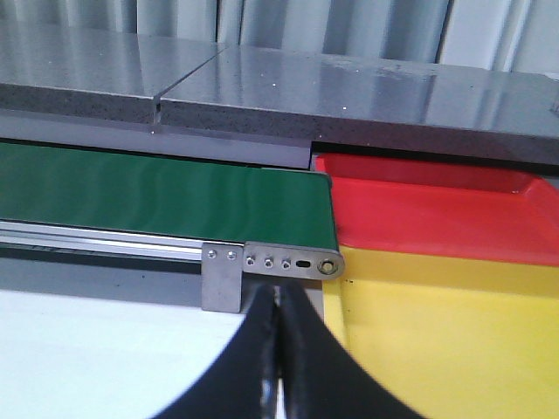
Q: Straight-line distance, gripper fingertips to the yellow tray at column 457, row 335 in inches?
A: My estimate: 11.6 inches.
